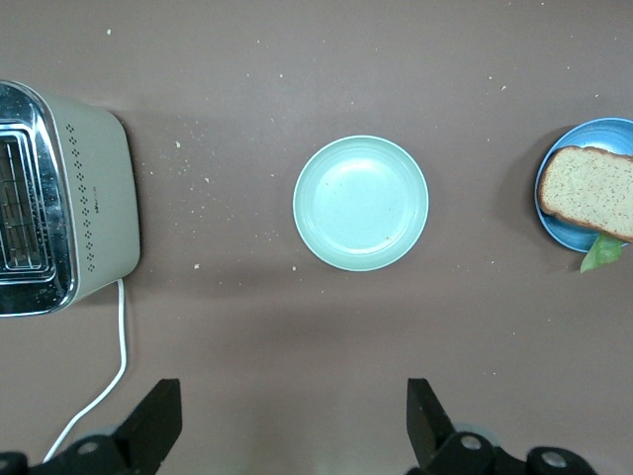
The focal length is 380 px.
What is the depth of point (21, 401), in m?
0.63
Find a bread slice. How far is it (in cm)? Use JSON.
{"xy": [586, 187], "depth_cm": 53.3}
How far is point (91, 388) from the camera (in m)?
0.63
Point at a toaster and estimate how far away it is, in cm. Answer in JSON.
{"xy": [69, 215], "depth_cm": 40.8}
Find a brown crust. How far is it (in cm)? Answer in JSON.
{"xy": [600, 150], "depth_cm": 52.9}
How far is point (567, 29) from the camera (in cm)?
54.2
